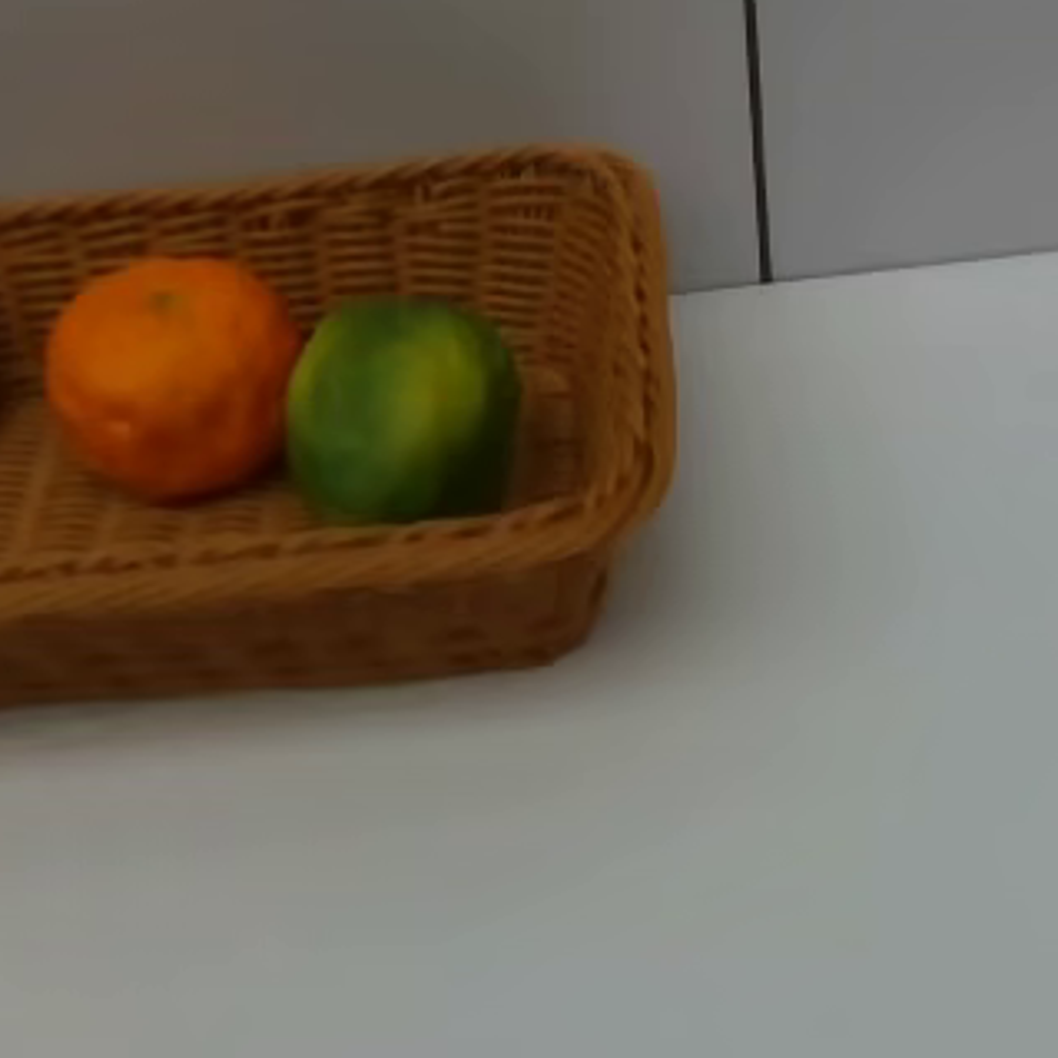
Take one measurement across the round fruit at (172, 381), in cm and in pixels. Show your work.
Actual size ≈ 6.9 cm
Endpoints: (172, 260), (172, 499)
Apparent size = 499 − 260 = 239 px
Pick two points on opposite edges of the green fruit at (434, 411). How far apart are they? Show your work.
Actual size ≈ 6.3 cm
Endpoints: (290, 411), (519, 411)
Apparent size = 519 − 290 = 229 px
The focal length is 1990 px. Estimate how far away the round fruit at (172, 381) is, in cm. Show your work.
Distance = focal length × actual size / apparent size = 1990 × 6.9 / 239 = 57.5 cm
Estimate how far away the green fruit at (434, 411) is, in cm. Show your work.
Distance = focal length × actual size / apparent size = 1990 × 6.3 / 229 = 54.7 cm
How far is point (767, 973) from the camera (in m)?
0.478
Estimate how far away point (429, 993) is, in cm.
48.3
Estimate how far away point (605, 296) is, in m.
0.593
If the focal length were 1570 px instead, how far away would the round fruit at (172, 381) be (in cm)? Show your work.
Distance = focal length × actual size / apparent size = 1570 × 6.9 / 239 = 45.3 cm
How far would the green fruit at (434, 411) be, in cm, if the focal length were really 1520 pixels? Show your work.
Distance = focal length × actual size / apparent size = 1520 × 6.3 / 229 = 41.8 cm
